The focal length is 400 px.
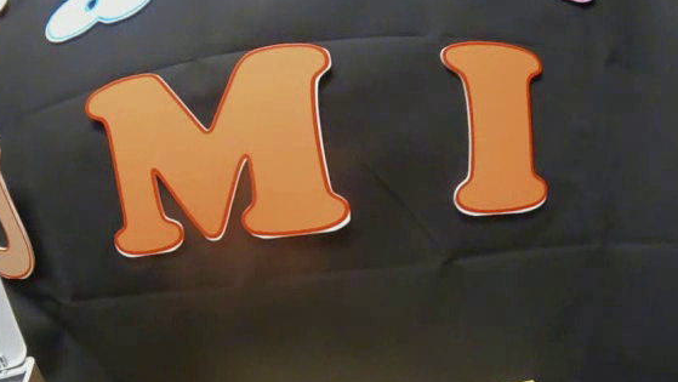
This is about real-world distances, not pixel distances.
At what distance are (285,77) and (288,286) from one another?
1.137 ft

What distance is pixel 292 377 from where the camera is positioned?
0.572 m

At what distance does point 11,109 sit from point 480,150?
789mm

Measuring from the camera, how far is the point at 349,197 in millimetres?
552

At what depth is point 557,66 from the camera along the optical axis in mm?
566

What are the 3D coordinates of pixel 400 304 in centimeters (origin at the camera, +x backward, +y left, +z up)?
(-57.3, -9.8, -19.6)

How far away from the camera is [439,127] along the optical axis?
55.4 centimetres

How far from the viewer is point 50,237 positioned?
523 mm

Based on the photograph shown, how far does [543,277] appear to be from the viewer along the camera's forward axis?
0.583 metres

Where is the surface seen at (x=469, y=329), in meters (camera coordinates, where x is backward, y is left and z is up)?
(-0.585, -0.223, -0.248)

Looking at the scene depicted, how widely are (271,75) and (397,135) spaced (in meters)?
0.198

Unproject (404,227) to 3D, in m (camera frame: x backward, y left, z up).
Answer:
(-0.561, -0.095, -0.058)

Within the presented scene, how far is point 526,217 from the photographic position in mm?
572

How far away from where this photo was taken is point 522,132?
0.560 m

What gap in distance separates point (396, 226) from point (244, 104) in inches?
11.40

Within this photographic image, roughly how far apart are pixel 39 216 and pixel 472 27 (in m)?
0.778

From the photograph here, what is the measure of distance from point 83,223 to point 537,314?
783 mm

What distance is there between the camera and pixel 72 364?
1.790ft
